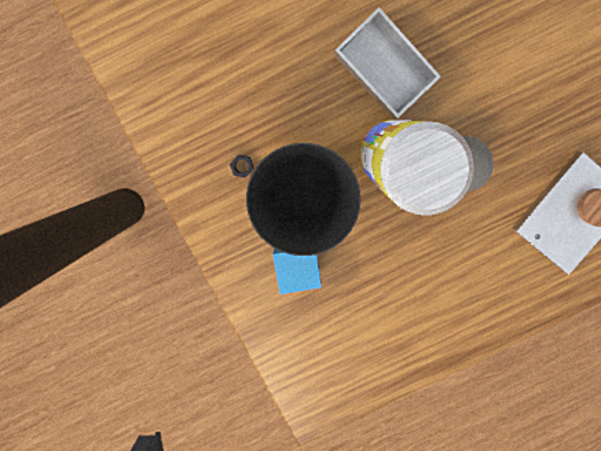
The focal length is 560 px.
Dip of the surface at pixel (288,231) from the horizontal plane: 80 degrees
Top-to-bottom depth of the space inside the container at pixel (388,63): 2.7 centimeters
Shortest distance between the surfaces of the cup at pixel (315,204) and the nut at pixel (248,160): 1.6 centimeters
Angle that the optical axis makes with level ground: 79 degrees
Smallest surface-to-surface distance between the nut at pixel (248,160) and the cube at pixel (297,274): 5.9 centimeters
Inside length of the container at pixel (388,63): 6.2 centimeters
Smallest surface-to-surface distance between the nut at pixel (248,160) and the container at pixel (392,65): 10.1 centimeters
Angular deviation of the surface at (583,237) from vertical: 90 degrees
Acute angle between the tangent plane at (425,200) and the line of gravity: 90 degrees
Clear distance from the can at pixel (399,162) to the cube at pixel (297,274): 6.6 centimeters
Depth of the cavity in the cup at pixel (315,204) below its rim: 7.5 centimeters
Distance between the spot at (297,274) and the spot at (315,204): 5.7 centimeters
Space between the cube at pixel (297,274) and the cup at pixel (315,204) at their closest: 1.3 centimeters
